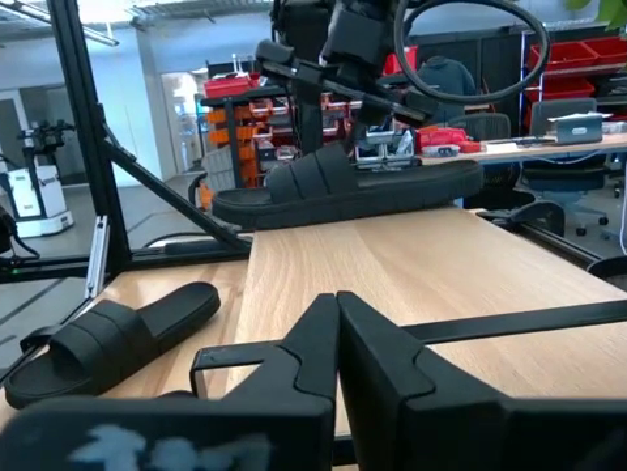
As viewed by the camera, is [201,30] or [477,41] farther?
[201,30]

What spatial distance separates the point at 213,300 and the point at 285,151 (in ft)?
5.851

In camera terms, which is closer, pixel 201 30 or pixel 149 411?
pixel 149 411

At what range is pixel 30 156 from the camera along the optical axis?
3.351 metres

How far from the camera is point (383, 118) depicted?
0.420 m

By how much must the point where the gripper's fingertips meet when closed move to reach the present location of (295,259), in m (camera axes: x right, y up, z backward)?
(-0.018, 0.002, -0.188)

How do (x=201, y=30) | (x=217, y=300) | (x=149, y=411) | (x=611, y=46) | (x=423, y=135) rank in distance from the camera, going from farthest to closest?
1. (x=201, y=30)
2. (x=611, y=46)
3. (x=423, y=135)
4. (x=217, y=300)
5. (x=149, y=411)

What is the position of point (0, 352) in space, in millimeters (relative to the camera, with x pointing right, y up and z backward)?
(-1458, -545, -1882)

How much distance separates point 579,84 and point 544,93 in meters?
0.250

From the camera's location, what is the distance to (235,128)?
7.534 feet

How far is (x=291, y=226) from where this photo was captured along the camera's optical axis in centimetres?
37.9

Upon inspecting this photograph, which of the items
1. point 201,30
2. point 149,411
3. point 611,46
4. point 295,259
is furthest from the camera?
point 201,30

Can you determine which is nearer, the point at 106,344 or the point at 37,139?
the point at 106,344

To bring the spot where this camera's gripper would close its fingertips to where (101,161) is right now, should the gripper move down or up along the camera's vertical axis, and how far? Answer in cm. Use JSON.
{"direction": "up", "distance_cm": 13.9}

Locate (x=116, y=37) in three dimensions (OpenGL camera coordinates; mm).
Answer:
(-1995, 2006, -4165)

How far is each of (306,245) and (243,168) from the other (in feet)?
6.848

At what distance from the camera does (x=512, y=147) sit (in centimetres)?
213.6

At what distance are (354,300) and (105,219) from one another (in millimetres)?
689

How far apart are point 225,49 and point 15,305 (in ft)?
10.282

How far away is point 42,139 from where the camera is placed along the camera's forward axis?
333.6 centimetres

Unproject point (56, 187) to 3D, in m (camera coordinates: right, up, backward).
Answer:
(-2.183, 0.405, -3.470)

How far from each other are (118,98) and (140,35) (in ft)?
2.215

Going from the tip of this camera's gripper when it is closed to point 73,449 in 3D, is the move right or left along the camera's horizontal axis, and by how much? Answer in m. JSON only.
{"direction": "left", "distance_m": 0.026}

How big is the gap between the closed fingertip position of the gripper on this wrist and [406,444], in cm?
5.3

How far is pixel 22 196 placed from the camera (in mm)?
3404

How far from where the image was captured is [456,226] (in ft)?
1.145

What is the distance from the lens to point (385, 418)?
0.218 feet
